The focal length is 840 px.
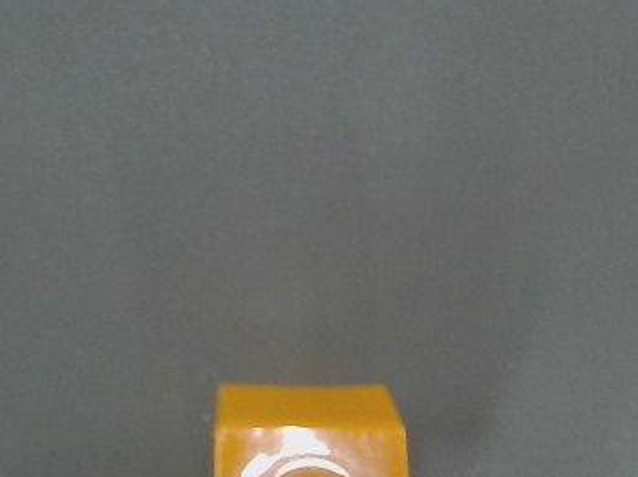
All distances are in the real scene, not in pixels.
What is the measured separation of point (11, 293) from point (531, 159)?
0.11 meters

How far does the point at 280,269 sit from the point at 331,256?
0.034ft

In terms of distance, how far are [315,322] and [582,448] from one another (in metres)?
0.06

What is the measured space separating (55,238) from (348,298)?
5.9 centimetres

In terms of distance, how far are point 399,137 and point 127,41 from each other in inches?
2.21

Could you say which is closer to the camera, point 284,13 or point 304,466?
point 304,466

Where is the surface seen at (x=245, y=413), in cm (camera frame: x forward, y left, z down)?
(14.1, 1.2, 2.9)

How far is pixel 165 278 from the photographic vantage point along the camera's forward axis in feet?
0.55

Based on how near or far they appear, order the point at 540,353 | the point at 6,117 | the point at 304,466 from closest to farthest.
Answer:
the point at 304,466 → the point at 6,117 → the point at 540,353

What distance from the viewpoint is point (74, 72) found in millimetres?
158

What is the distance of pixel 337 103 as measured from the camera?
16.5cm

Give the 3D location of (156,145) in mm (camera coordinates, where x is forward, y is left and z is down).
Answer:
(162, 32, -18)

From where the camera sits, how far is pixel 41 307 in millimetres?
165

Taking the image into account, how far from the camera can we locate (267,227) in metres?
0.17

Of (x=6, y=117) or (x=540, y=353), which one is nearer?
(x=6, y=117)

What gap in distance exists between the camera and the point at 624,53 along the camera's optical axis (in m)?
0.17

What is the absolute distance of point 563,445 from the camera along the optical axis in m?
0.18

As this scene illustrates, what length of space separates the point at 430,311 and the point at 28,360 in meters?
0.08

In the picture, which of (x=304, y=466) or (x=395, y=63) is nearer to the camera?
(x=304, y=466)

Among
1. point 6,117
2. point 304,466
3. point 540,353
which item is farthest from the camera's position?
point 540,353

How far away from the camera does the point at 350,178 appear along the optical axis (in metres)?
0.17

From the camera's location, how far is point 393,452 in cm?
13.8

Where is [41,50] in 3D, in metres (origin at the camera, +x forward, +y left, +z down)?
(0.156, 0.053, -0.036)
